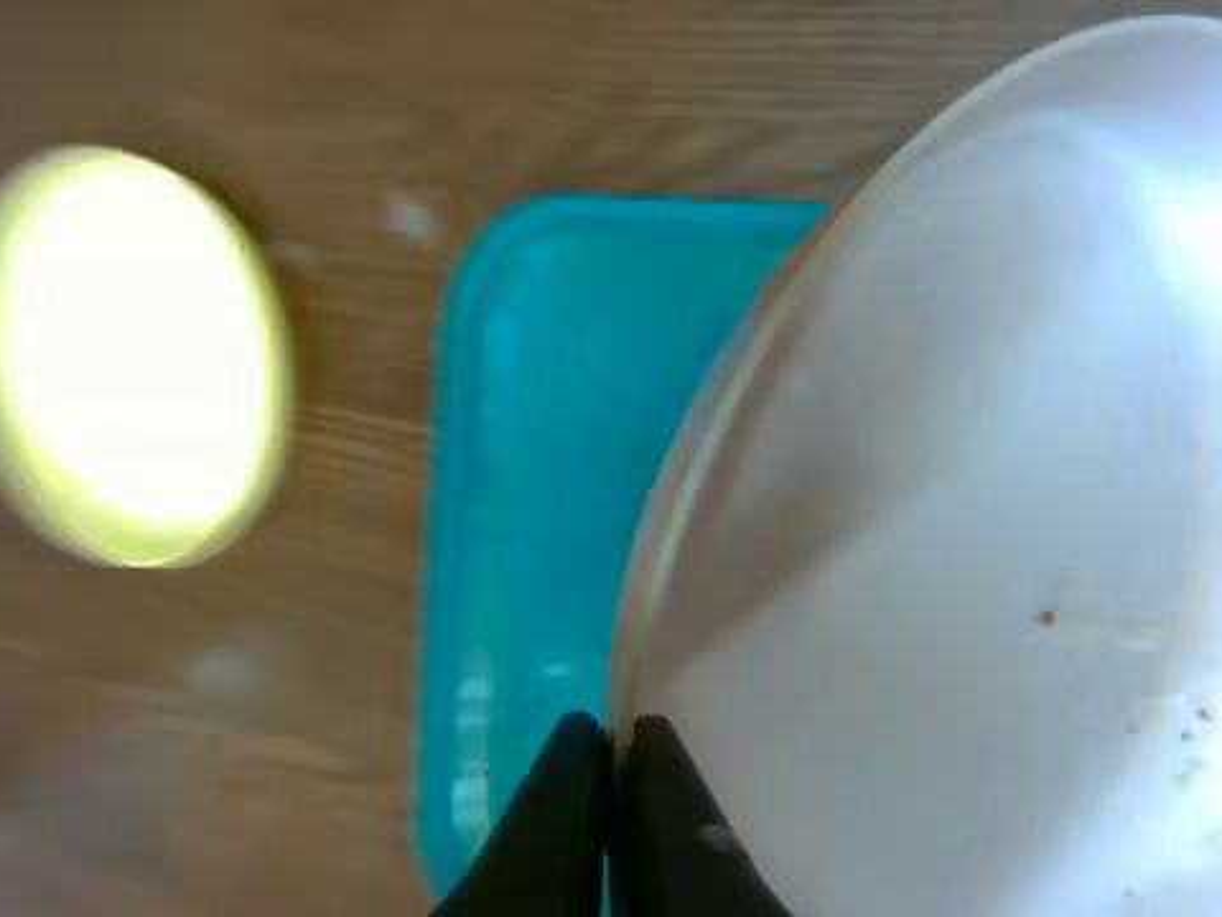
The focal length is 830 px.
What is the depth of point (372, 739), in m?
0.369
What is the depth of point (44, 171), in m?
0.370
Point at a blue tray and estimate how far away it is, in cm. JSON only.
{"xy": [523, 485], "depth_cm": 32.1}
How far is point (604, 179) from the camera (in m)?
0.297
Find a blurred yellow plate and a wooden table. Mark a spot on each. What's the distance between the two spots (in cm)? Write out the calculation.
Blurred yellow plate: pixel (123, 352), depth ~ 37.9 cm
Wooden table: pixel (29, 767), depth ~ 45.7 cm
Difference in the image plane ~ 24.3 cm
Depth difference = 45.7 - 37.9 = 7.8 cm
Straight-line distance = sqrt(difference in the image plane**2 + depth difference**2) = sqrt(24.3**2 + 7.8**2) = 25.5 cm
